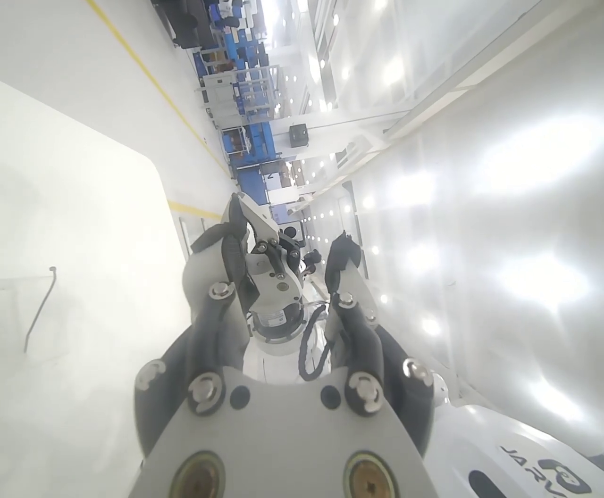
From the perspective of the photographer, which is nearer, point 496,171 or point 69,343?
point 69,343

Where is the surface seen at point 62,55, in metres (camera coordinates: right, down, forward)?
(-1.322, -1.111, 1.215)

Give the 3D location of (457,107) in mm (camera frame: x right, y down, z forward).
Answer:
(2816, -2371, 3558)

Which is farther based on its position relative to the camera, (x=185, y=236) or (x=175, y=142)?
(x=175, y=142)

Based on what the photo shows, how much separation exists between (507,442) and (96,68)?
8.378ft

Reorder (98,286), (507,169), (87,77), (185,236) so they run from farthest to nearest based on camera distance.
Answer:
(507,169)
(185,236)
(87,77)
(98,286)

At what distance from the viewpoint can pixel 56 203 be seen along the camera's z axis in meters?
0.313

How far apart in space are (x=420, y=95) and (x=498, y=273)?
3.425m

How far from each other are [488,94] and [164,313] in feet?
15.936

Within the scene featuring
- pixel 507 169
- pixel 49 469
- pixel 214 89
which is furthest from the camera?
pixel 214 89

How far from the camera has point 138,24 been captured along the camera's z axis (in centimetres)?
231.5

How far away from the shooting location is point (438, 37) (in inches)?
135.68

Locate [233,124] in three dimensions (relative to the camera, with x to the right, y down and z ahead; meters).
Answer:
(-1.395, -3.031, 5.174)

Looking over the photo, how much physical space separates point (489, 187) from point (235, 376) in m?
4.675

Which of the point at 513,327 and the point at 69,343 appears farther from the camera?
the point at 513,327

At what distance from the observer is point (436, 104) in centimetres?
365.2

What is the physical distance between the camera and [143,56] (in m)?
2.255

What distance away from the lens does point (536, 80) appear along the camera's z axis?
2.699 metres

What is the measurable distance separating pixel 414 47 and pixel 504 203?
10.494 ft

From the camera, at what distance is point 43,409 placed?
0.786 feet

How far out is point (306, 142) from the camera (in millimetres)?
5204

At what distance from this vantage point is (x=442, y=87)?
3.418 metres

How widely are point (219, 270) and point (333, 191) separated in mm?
7711
